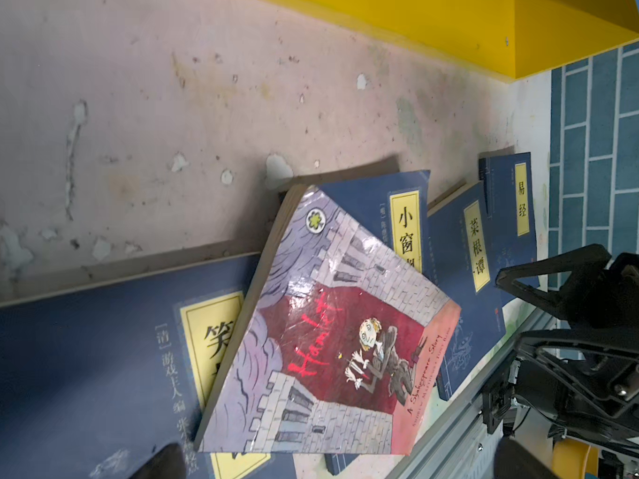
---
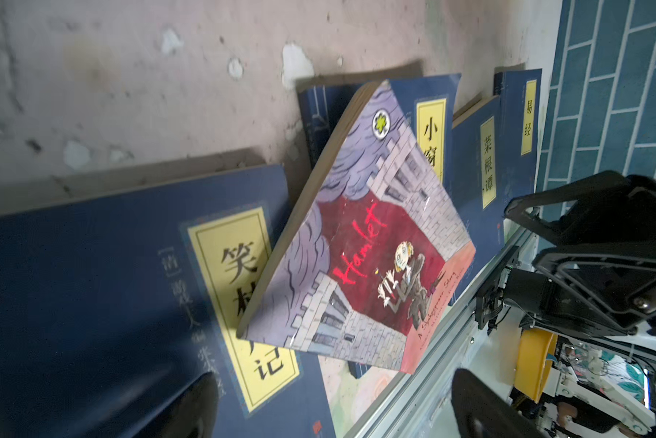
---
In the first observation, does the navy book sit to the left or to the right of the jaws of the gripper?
right

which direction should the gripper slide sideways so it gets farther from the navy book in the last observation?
left

